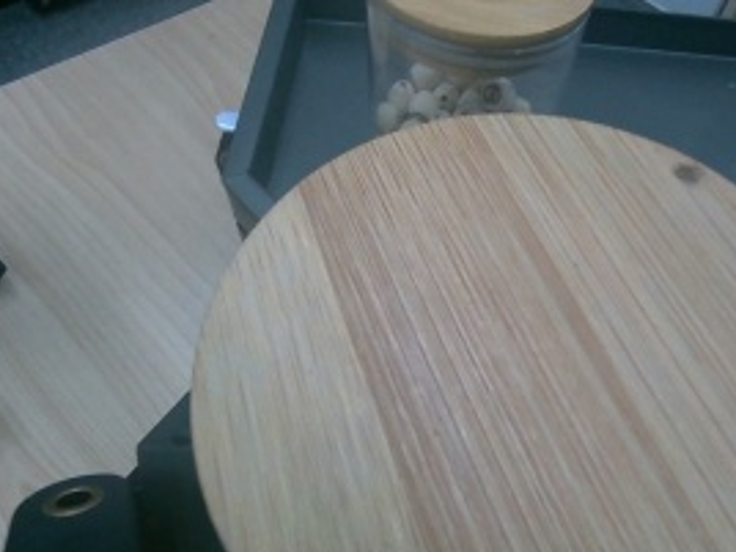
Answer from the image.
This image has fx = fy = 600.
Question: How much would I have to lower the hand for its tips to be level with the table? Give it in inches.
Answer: about 7.1 inches

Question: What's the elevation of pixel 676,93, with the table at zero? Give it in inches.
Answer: about 4.4 inches

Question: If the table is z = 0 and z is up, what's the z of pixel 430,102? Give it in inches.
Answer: about 6.7 inches

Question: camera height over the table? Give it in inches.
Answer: about 11.0 inches

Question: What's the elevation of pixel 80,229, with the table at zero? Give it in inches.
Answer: about 0.0 inches

